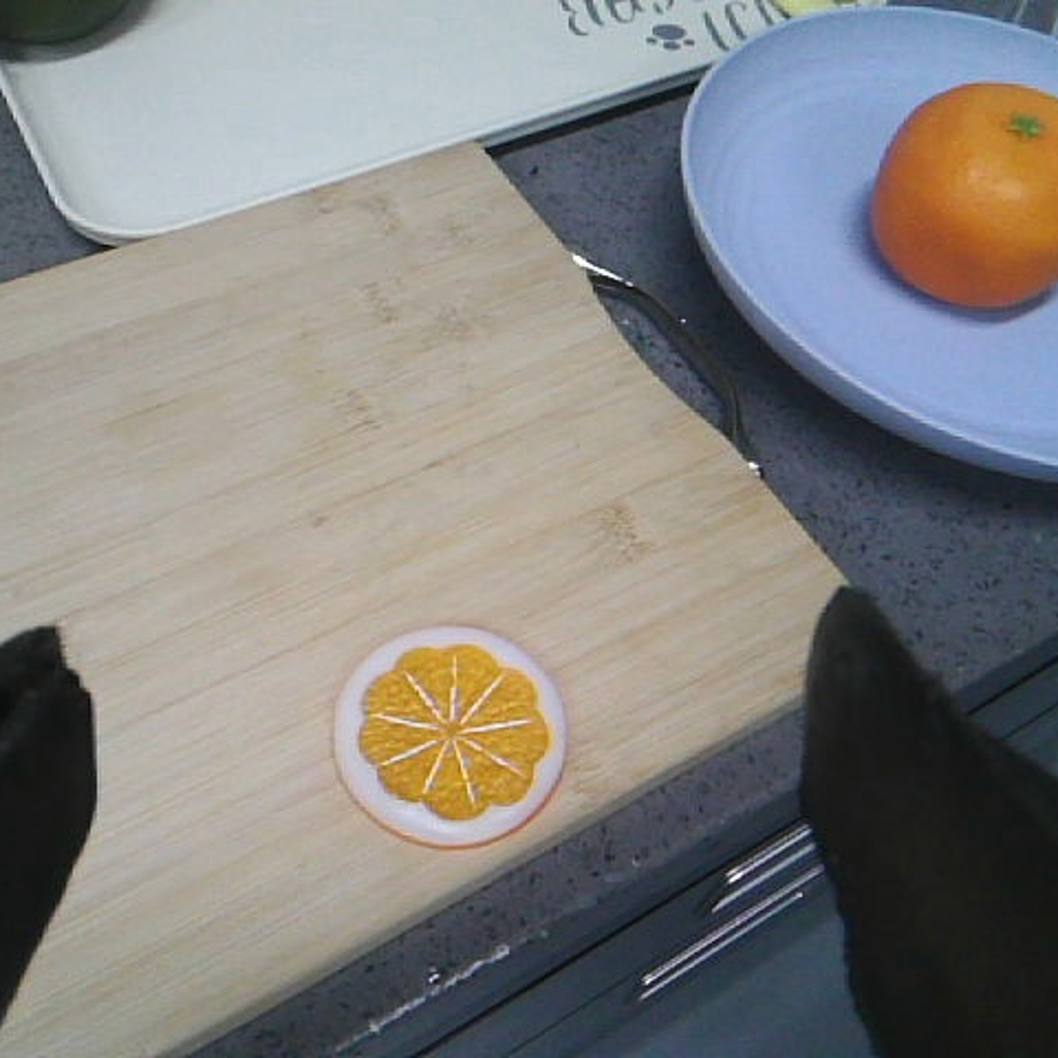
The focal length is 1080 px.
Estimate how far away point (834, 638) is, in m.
0.107
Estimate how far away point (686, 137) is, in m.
0.395
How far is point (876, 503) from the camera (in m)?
0.341
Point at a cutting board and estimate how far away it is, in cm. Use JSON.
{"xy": [261, 441], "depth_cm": 32.5}
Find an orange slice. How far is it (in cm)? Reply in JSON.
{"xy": [452, 726], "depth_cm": 27.2}
